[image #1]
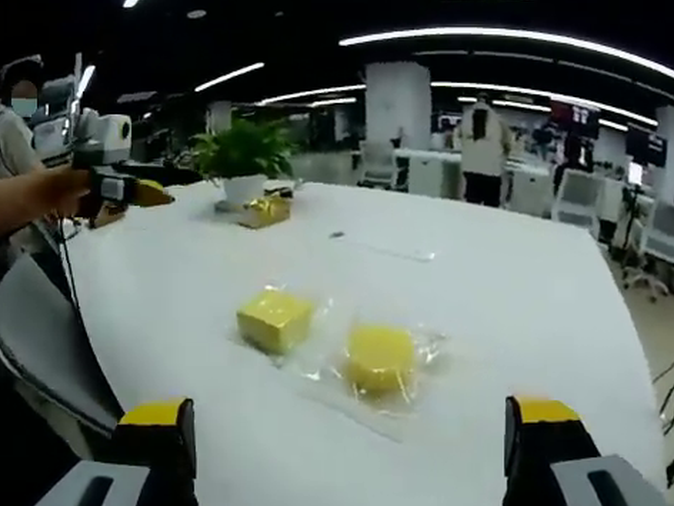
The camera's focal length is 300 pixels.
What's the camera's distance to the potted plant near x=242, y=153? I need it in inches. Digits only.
36.0
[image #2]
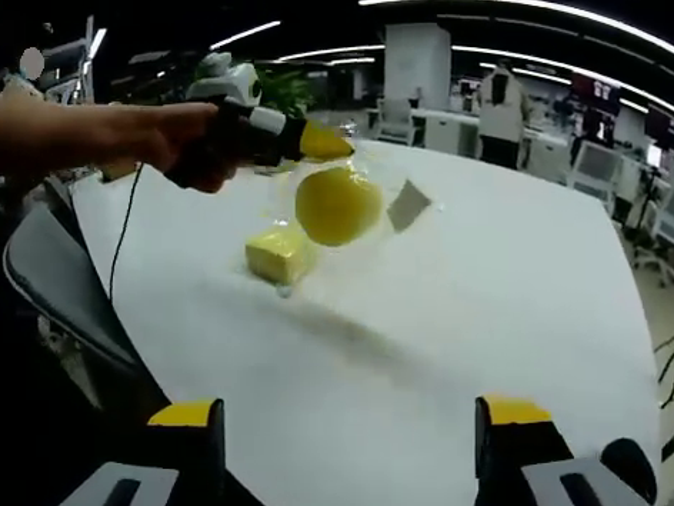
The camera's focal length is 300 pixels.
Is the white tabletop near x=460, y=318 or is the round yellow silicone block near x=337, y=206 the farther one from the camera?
white tabletop
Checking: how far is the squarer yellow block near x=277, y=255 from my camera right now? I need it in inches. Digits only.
15.0
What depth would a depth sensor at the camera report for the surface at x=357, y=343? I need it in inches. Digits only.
11.8
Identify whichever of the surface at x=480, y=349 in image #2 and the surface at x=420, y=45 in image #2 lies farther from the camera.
surface at x=420, y=45 in image #2
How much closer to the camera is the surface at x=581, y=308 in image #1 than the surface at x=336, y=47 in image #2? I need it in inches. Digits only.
179.4
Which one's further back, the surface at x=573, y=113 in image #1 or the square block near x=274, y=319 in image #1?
surface at x=573, y=113 in image #1
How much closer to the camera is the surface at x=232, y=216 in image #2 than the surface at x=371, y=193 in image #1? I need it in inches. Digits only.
25.1
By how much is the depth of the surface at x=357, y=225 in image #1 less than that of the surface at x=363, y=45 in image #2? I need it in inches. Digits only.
157.0
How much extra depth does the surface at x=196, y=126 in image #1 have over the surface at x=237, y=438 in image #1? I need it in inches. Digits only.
188.4
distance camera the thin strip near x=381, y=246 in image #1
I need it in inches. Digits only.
26.9
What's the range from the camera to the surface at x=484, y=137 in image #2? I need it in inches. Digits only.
93.8
